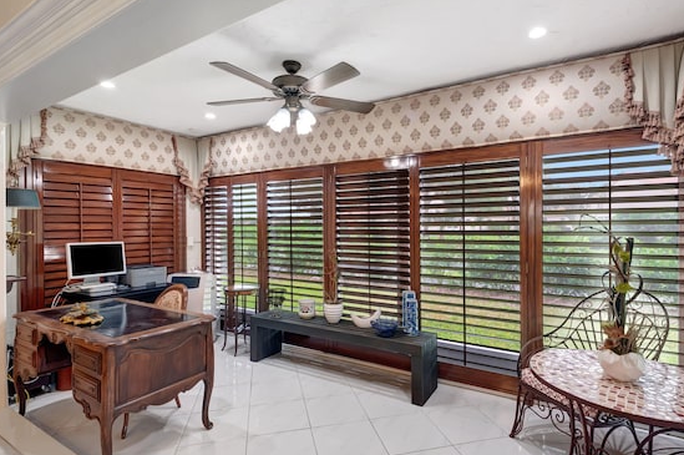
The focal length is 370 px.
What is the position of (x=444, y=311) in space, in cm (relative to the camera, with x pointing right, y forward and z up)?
(92, 329, -75)

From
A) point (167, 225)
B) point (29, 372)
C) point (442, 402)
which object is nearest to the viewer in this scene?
point (29, 372)

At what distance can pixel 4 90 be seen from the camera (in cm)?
192

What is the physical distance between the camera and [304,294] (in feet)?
13.7

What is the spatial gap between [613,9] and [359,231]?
254 cm

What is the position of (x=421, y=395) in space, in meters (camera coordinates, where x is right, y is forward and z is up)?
(0.64, 2.89, -1.34)

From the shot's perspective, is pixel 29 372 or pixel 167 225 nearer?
pixel 29 372

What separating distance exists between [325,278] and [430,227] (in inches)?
46.7

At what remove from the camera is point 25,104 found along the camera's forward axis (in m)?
2.17

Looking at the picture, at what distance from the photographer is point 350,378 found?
3467 millimetres

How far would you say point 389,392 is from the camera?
3166 millimetres

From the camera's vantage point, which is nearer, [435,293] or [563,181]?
[563,181]

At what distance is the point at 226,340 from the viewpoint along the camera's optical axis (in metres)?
4.44

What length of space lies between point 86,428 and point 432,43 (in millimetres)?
3587

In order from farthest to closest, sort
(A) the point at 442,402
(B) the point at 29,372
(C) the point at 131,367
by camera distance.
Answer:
1. (A) the point at 442,402
2. (B) the point at 29,372
3. (C) the point at 131,367

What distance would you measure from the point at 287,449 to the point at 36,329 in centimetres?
178

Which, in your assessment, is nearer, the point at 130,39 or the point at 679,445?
the point at 130,39

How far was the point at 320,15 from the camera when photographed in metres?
2.19

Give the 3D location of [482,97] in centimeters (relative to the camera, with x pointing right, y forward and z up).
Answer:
(120, 312, 110)

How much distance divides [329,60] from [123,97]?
7.03 feet

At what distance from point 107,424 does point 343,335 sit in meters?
1.84

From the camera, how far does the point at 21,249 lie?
357 centimetres

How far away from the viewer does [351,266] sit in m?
3.84
